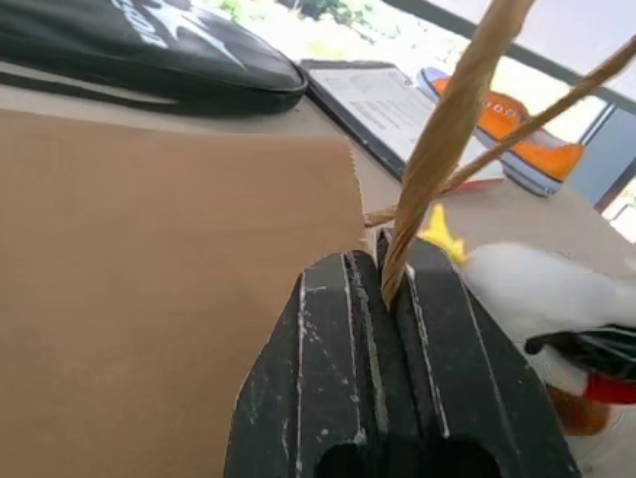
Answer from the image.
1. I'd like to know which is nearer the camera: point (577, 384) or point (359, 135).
Point (577, 384).
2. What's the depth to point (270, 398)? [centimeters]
6.2 cm.
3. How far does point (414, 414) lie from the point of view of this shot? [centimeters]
6.1 cm.
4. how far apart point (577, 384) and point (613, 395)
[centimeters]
1.8 cm.
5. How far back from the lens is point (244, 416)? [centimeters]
6.1 cm.
